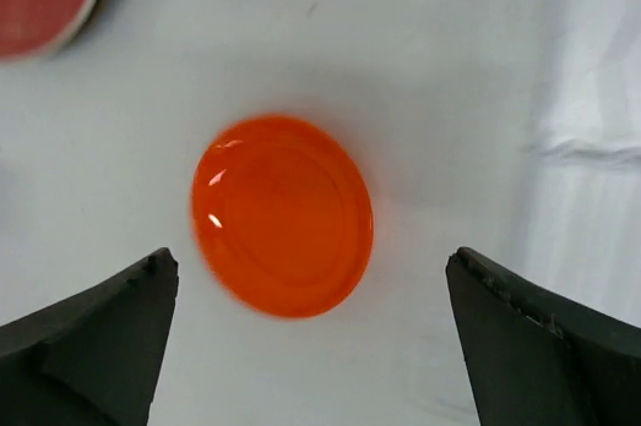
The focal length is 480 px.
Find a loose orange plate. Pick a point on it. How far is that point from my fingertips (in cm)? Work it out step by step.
Where the fingertips would meet: at (310, 257), depth ~ 14.9 cm
Loose orange plate: at (283, 216), depth ~ 36.0 cm
Forward = object depth - fingertip depth = 36.0 - 14.9 = 21.1 cm
Right of the fingertips ~ -2.3 cm
Down from the fingertips ~ 0.2 cm
Straight-line distance = sqrt(forward**2 + right**2 + down**2) = sqrt(21.1**2 + (-2.3)**2 + 0.2**2) = 21.2 cm
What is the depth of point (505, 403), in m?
0.104
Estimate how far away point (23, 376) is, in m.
0.070
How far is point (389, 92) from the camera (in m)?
0.324
